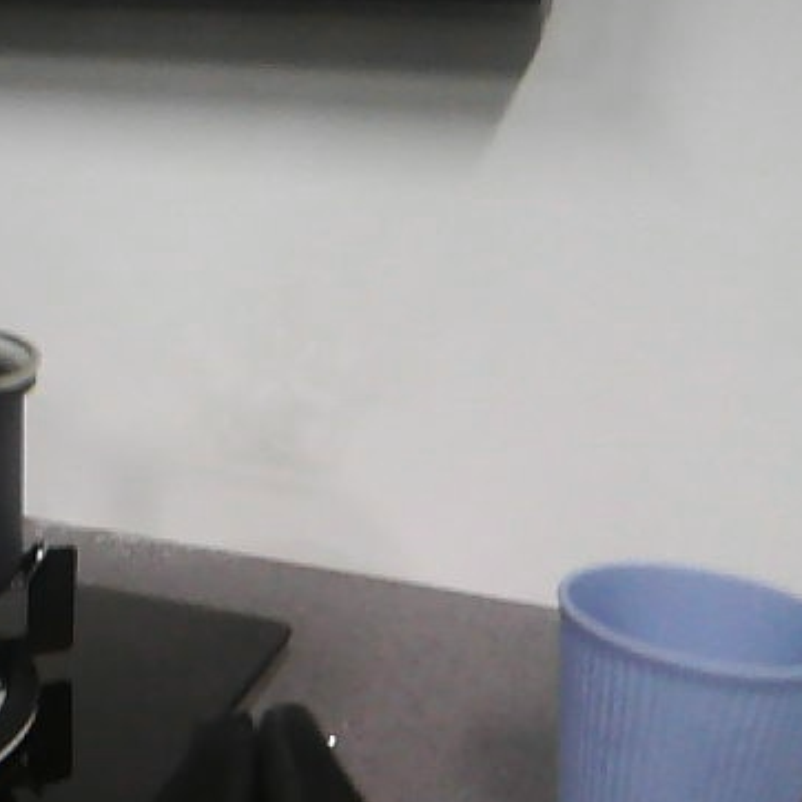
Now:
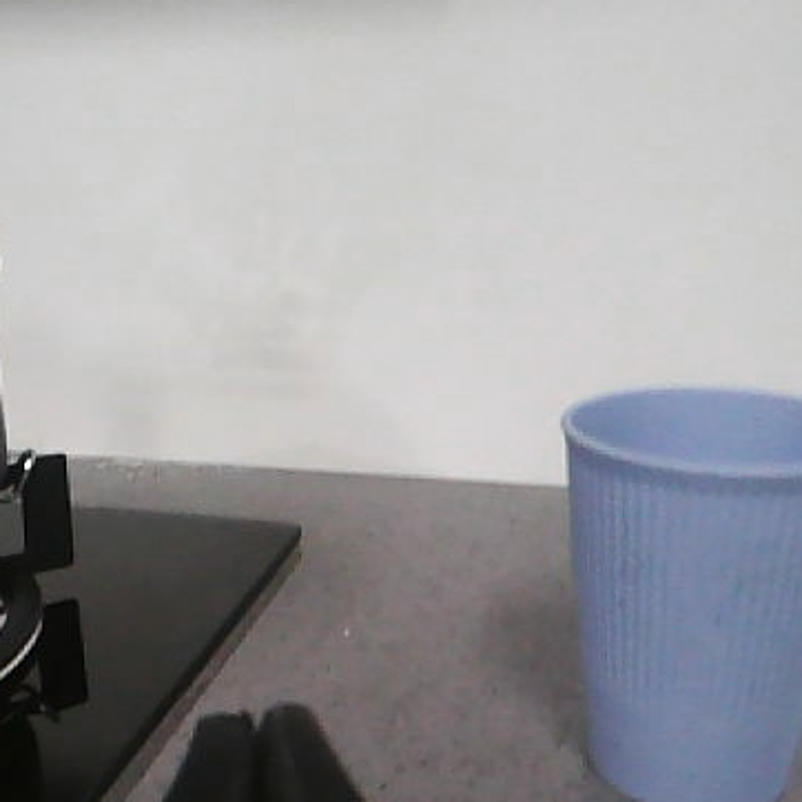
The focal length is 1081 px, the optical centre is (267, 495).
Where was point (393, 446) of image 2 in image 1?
[384, 547]
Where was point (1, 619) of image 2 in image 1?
out of view
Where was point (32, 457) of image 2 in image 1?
[43, 548]
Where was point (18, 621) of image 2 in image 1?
[15, 704]
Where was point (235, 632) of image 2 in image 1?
hidden
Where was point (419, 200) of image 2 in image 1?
[431, 319]
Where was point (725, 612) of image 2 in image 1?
[698, 785]
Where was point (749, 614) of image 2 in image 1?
[720, 789]
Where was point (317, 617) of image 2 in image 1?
hidden
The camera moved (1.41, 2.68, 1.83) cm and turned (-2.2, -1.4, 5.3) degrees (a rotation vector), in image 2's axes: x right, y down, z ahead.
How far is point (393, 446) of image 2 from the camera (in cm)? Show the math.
In image 1: (384, 547)
Lens distortion: small
With the camera's turn undone = (384, 547) rotated by (2.2, 1.4, -5.3) degrees = (413, 493)
Shift in y = 493 - 446 = 47 px
Pixels from centre = 493 - 495 = -2 px
Depth = (focal length * move down - pixels from centre * move ahead) / shift = (1081 * 2.68 - (-2) * 1.83) / 47 = (2897.08 - (-3.66)) / 47 = 2900.74 / 47 = 61.7 cm
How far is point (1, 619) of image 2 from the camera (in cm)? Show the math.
In image 1: out of view, so can't triangulate
Depth ~ 41.6 cm
